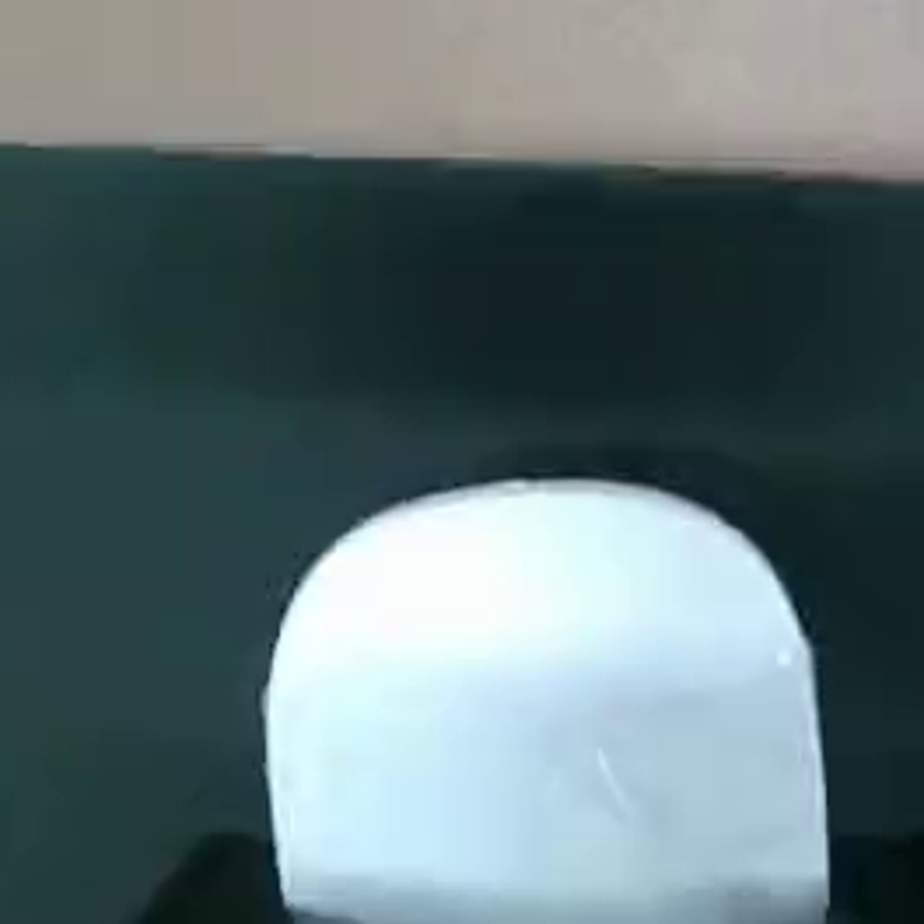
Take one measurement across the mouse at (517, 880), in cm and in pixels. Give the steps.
Physical size ≈ 5.4 cm
Edges: (278, 880), (827, 880)
Size in pixels = 827 − 278 = 549 px
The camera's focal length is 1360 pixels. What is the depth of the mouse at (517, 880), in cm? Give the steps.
Depth = focal length × physical size ÷ size in pixels = 1360 × 5.4 ÷ 549 = 13.4 cm
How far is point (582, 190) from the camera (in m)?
0.170
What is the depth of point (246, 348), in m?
0.180
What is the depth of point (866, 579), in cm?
18.1
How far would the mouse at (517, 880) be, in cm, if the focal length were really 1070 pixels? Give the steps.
Depth = focal length × physical size ÷ size in pixels = 1070 × 5.4 ÷ 549 = 10.5 cm
